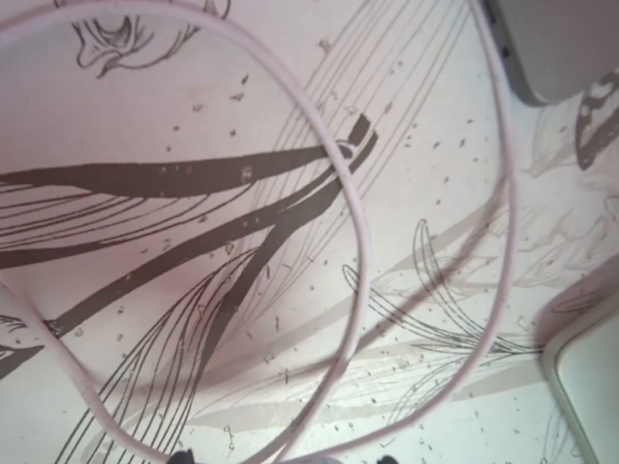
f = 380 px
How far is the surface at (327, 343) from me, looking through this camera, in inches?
5.5 inches
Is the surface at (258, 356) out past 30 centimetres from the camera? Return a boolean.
false
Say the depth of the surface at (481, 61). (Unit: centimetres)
13.3 centimetres
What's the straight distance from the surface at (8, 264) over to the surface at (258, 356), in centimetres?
8.6 centimetres
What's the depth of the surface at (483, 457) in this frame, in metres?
0.161 metres
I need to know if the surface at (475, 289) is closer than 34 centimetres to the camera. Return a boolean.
true
